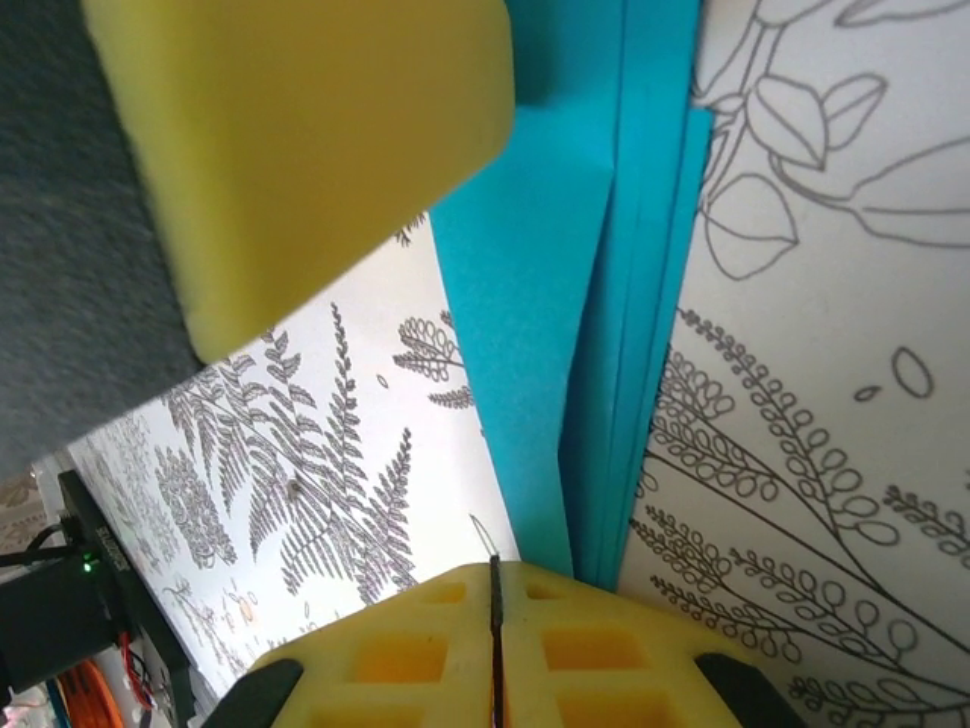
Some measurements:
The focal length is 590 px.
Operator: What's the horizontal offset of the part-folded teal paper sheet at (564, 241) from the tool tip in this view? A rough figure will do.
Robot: 8 mm right.
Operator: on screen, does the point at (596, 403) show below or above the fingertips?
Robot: Above.
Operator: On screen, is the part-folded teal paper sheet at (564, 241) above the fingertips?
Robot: Yes.
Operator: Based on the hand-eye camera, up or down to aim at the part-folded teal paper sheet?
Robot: Up.
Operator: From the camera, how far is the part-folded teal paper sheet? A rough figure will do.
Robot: 70 mm.
